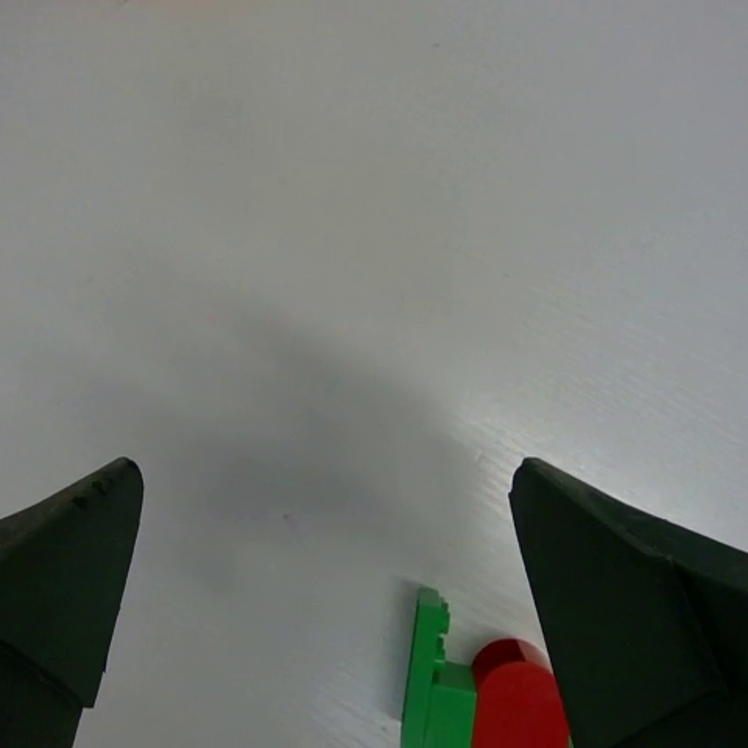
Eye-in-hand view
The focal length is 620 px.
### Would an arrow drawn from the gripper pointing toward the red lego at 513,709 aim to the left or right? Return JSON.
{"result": "right"}

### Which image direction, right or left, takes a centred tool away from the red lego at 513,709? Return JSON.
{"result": "left"}

